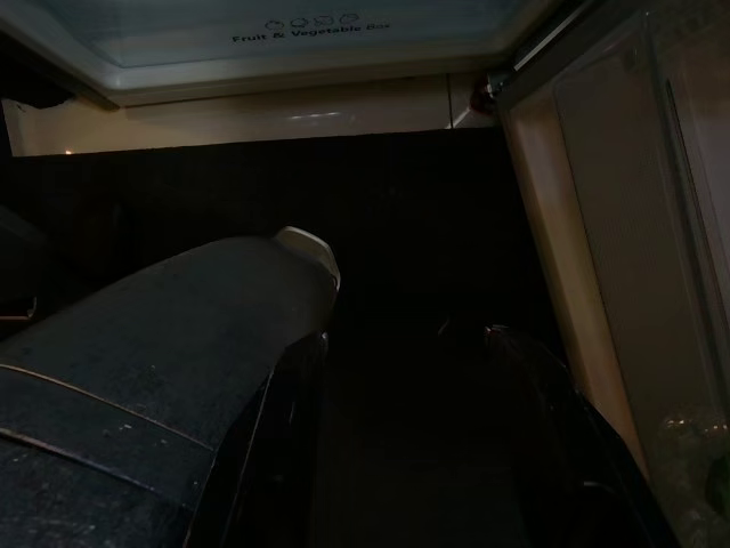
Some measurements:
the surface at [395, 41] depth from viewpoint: 20.7 inches
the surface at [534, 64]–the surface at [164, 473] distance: 20.8 inches
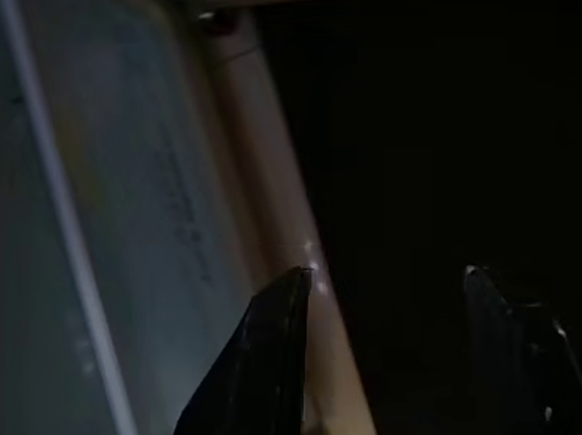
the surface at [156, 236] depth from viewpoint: 23.3 inches
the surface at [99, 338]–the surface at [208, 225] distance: 9.2 inches
